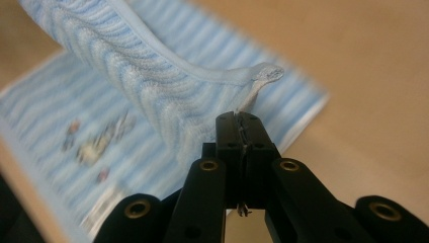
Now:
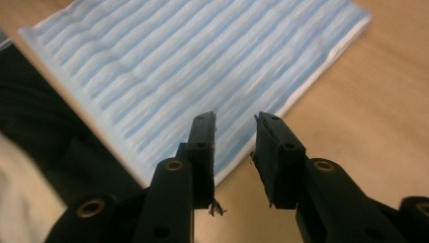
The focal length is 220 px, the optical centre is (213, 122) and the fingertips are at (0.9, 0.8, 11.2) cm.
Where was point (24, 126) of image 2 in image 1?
out of view
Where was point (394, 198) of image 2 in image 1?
out of view
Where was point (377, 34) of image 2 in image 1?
[331, 120]
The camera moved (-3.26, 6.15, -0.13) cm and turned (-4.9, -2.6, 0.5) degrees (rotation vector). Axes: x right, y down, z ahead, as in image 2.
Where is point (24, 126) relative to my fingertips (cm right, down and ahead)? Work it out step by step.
In image 1: out of view, so can't triangulate
Depth ≈ 21.5 cm
Right of the camera = (x − centre x) × depth / focal length = (24 − 213) × 21.5 / 220 = -18.5 cm
Down from the camera = (y − centre y) × depth / focal length = (126 − 122) × 21.5 / 220 = 0.4 cm
From the fingertips = (right, down, depth) − fingertips = (-18.5, 0.4, 21.5) − (0.9, 0.8, 11.2) = (-19.4, -0.4, 10.3) cm
Between the fingers? no
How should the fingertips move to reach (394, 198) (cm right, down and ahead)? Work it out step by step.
In image 1: out of view, so can't triangulate
Depth ≈ 16.3 cm
Right of the camera = (x − centre x) × depth / focal length = (394 − 213) × 16.3 / 220 = 13.4 cm
Down from the camera = (y − centre y) × depth / focal length = (198 − 122) × 16.3 / 220 = 5.6 cm
From the fingertips = (right, down, depth) − fingertips = (13.4, 5.6, 16.3) − (0.9, 0.8, 11.2) = (12.5, 4.8, 5.1) cm
Between the fingers? no
